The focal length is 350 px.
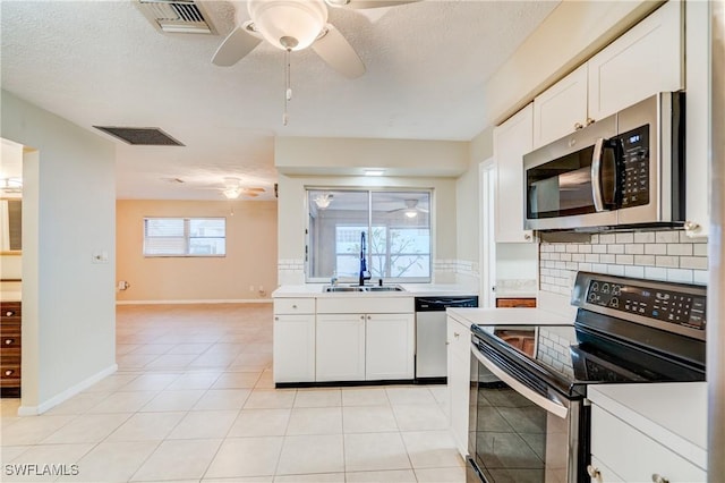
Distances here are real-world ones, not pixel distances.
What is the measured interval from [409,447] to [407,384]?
1.01 metres

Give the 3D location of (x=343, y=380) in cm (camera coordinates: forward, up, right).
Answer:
(321, -128, -17)

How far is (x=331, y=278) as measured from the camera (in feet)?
13.2

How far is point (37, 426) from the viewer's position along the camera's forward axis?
2527mm

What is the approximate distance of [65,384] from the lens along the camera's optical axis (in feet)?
9.75

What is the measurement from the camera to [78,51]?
1.92 metres

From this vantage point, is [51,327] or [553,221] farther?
[51,327]

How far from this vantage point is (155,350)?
436cm

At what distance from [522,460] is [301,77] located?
7.59ft

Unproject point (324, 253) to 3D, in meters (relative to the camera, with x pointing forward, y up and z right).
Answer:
(4.15, -0.14, -0.45)

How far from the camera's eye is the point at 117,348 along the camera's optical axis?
4465 millimetres

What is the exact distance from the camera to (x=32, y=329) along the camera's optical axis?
106 inches

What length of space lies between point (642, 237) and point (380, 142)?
2517 mm

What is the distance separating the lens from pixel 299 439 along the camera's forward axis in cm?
235

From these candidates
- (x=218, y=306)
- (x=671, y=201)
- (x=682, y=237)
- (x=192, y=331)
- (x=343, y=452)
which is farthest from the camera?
(x=218, y=306)

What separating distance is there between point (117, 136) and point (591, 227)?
4.00 metres

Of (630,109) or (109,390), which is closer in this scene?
(630,109)

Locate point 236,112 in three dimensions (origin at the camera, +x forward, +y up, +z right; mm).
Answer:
(2826, 1046, -1027)

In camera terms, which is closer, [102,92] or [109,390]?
[102,92]

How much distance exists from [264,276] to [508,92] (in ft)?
22.0

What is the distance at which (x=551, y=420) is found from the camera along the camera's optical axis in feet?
3.68

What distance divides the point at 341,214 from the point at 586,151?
3.03m

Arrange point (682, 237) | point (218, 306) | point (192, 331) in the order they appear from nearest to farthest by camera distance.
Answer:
point (682, 237) → point (192, 331) → point (218, 306)
